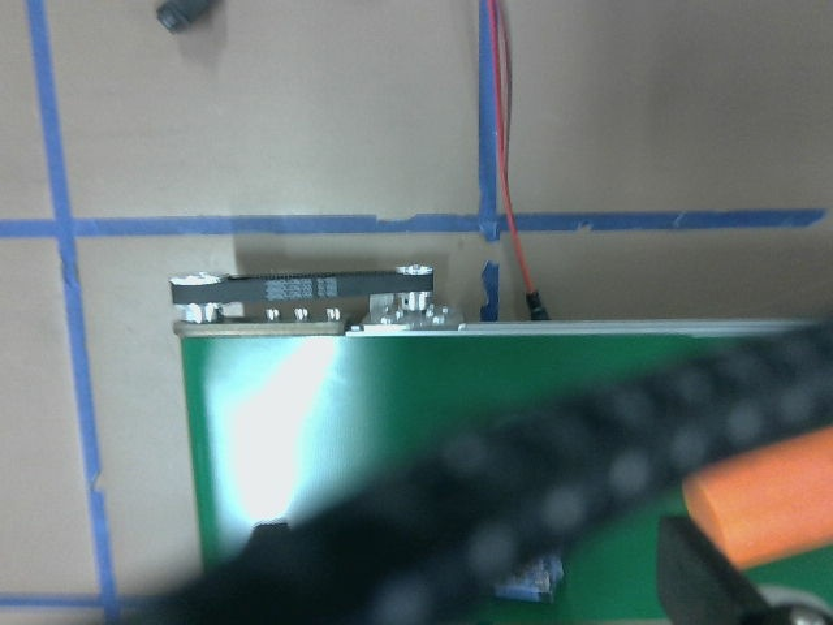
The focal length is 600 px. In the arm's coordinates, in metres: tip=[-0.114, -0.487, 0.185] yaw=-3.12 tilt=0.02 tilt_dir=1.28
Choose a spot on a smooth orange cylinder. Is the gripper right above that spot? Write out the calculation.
Smooth orange cylinder: pixel (762, 504)
Where the gripper would land: (462, 497)
Offset right in the picture ≈ 0.123 m
Offset up in the picture ≈ -0.032 m
Picture right, in the arm's axes = (cos(yaw), sin(yaw)) = (cos(-3.12), sin(-3.12)) = (-1.000, -0.022)
Picture up, in the arm's axes = (-sin(yaw), cos(yaw)) = (0.022, -1.000)
Move = offset right · picture right + offset up · picture up = 0.123 · (-1.000, -0.022) + (-0.032) · (0.022, -1.000) = (-0.124, 0.029) m
Target = tip + move = (-0.114, -0.487) + (-0.124, 0.029) = (-0.238, -0.458) m
Distance to move = √((-0.124)² + 0.029²) = 0.127 m
Lined up (within 0.02 m)? 0.127 ≥ 0.02, so no
